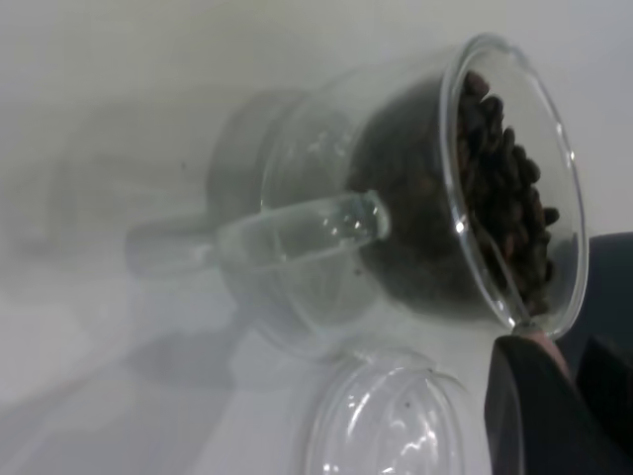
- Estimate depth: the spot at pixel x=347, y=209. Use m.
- That's 0.151 metres.
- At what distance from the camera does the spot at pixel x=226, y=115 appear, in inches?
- 7.7 inches.
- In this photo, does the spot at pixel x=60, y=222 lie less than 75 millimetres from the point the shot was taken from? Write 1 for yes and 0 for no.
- 0
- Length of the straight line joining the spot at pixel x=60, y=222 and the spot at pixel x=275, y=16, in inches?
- Roughly 4.5 inches in a straight line.
